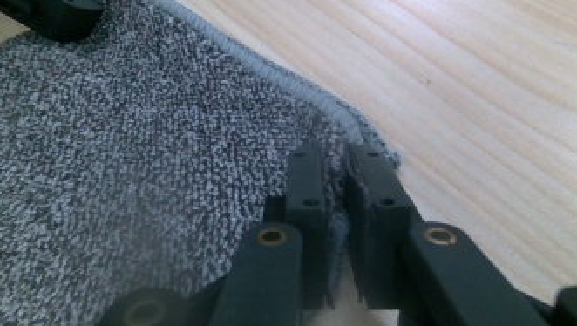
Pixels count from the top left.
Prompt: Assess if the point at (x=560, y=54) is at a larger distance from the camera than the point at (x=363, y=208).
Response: Yep.

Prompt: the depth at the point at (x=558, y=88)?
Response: The camera is 129 millimetres from the point at (x=558, y=88).

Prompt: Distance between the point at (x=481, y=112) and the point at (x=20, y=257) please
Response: That's roughly 139 millimetres.

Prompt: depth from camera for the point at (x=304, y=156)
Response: Looks like 91 millimetres.

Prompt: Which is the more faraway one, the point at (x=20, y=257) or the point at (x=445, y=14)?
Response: the point at (x=445, y=14)

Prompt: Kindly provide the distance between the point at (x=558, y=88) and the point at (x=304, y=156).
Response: That's roughly 101 millimetres.

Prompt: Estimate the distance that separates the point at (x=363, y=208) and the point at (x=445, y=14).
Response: It's about 111 millimetres.

